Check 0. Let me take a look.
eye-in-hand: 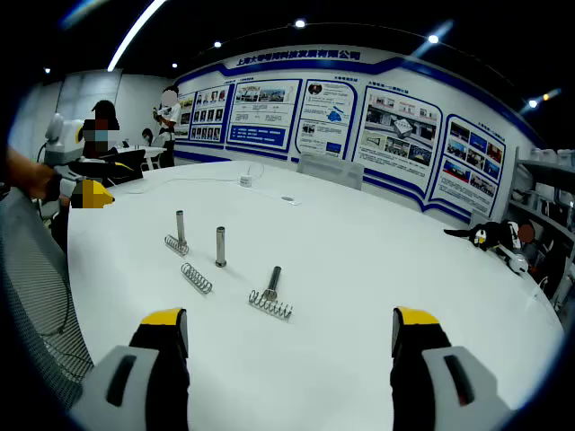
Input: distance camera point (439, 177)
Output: 159.4 centimeters.
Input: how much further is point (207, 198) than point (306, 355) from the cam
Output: 33.9 centimeters.
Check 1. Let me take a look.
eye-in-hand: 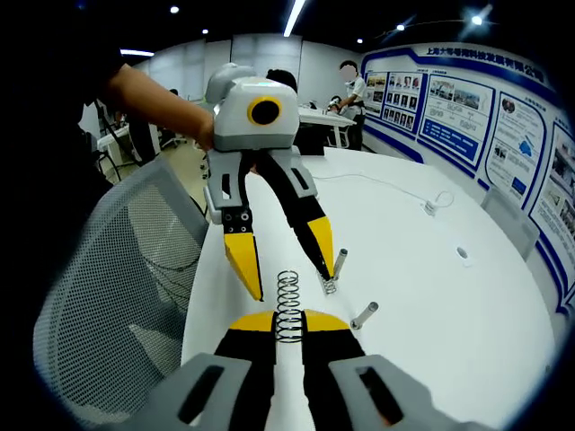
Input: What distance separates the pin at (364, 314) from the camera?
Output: 19.2 centimeters.
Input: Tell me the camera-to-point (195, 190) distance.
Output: 193.8 centimeters.
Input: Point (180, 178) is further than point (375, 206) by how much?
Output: 170.7 centimeters.
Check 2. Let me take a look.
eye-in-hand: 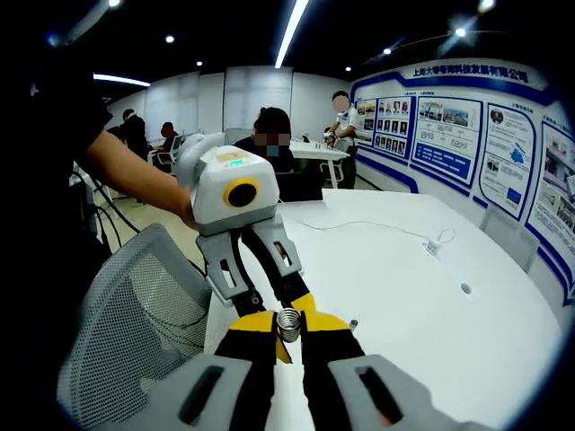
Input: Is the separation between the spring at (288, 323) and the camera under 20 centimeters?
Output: Yes.
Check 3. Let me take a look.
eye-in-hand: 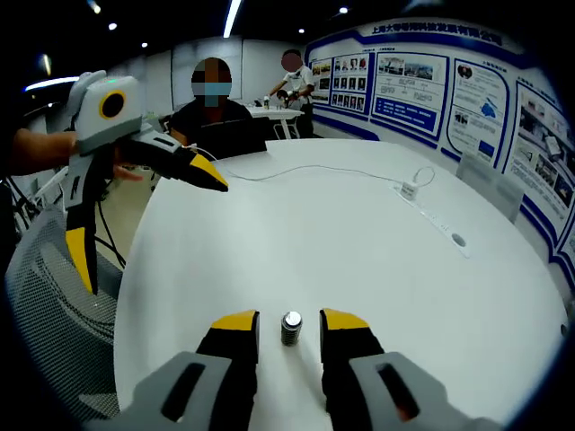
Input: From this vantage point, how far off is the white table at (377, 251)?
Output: 25.7 centimeters.
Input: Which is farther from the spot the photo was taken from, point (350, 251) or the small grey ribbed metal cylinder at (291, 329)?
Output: Point (350, 251).
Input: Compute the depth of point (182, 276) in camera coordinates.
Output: 20.7 centimeters.
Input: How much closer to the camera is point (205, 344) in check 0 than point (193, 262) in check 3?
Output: 8.8 centimeters.
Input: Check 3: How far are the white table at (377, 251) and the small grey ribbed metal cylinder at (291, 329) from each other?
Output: 18.9 centimeters.
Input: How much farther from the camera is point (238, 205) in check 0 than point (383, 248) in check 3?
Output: 21.6 centimeters.
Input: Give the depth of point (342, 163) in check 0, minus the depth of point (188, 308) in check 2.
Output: 88.1 centimeters.
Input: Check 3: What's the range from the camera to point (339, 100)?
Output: 290.0 centimeters.
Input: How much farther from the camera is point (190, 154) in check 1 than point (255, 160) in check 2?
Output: 278.8 centimeters.
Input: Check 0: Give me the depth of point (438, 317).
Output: 20.1 centimeters.
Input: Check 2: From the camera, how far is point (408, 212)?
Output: 70.9 centimeters.
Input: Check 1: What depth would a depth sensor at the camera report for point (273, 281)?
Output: 26.7 centimeters.
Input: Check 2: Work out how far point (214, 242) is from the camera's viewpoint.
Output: 15.6 centimeters.
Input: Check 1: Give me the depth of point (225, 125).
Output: 13.2 centimeters.
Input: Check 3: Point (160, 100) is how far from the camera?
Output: 283.3 centimeters.
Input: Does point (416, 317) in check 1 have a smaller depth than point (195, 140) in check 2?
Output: No.
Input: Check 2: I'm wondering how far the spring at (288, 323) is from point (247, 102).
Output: 481.5 centimeters.
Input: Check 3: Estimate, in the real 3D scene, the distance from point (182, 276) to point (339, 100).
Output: 369.9 centimeters.
